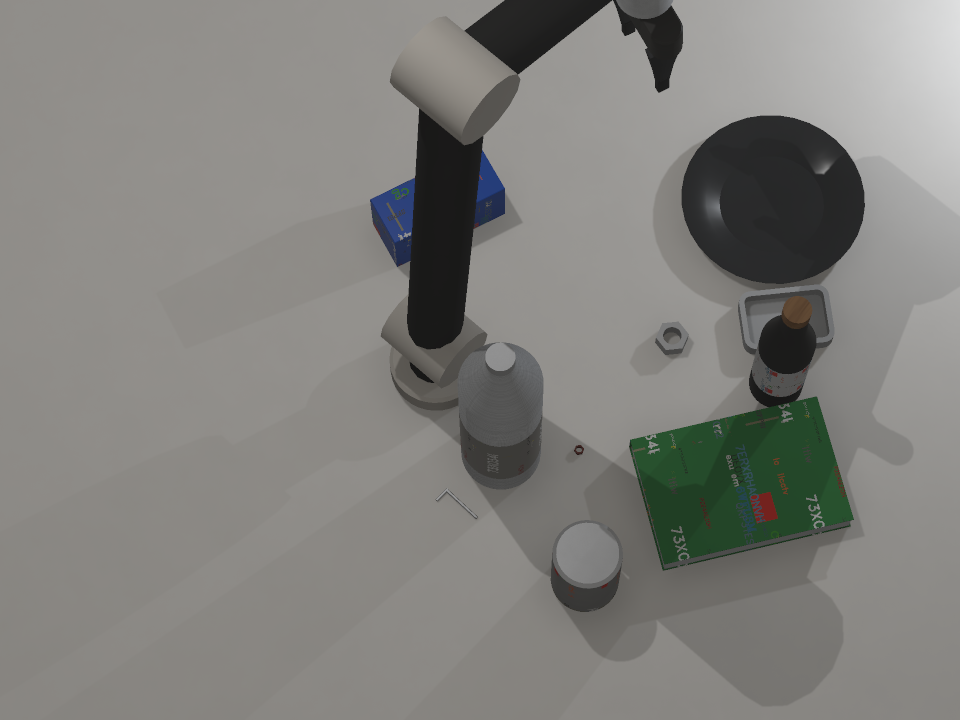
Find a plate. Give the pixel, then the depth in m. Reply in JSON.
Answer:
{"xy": [773, 199], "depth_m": 2.957}

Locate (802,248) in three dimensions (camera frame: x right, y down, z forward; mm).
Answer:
(365, -126, 2934)

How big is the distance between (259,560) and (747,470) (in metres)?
0.541

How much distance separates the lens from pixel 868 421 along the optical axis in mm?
2871

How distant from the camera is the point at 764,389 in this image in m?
2.834

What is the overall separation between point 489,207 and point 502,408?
14.72 inches

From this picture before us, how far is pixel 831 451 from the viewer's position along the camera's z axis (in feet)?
9.289

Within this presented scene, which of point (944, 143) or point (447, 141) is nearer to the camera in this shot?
point (447, 141)

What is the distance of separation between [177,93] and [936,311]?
2.977 ft

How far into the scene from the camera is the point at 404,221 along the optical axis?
2878mm

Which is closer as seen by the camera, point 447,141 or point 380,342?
point 447,141

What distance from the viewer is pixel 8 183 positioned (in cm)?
297.7

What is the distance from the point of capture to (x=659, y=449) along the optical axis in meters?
2.834

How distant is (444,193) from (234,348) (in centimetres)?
56.0

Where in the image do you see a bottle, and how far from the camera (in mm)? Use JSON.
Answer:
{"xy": [500, 415], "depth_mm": 2622}

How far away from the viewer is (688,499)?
281.5 centimetres

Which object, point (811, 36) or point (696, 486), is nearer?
point (696, 486)

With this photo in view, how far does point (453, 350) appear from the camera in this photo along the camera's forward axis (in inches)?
108.27

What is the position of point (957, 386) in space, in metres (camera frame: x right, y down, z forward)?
(0.531, 0.029, 2.884)
